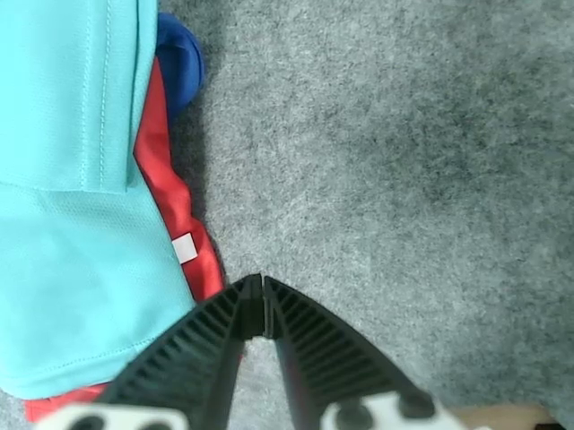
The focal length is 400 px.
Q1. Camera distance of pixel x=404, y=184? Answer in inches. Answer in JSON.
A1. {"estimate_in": 7.7}

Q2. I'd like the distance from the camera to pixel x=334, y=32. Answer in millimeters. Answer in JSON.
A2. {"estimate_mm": 198}

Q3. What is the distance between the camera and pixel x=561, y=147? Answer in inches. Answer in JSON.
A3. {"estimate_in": 7.1}

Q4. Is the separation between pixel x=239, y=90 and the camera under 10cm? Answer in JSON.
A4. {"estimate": false}

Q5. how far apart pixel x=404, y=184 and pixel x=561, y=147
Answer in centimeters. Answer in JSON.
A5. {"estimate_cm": 6.9}

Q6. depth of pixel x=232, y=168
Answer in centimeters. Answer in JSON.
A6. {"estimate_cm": 21.6}

